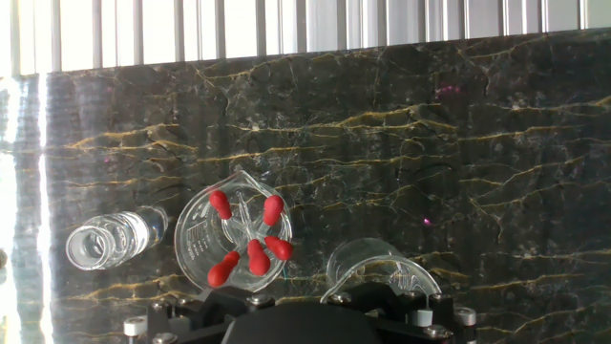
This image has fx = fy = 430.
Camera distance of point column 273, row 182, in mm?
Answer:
I'd estimate 422 mm.
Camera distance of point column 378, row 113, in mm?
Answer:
I'd estimate 424 mm.
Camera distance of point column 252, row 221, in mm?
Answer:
I'd estimate 409 mm.
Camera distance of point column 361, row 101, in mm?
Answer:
I'd estimate 424 mm.
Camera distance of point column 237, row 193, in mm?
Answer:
I'd estimate 411 mm.
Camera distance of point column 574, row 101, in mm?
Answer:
I'd estimate 428 mm.
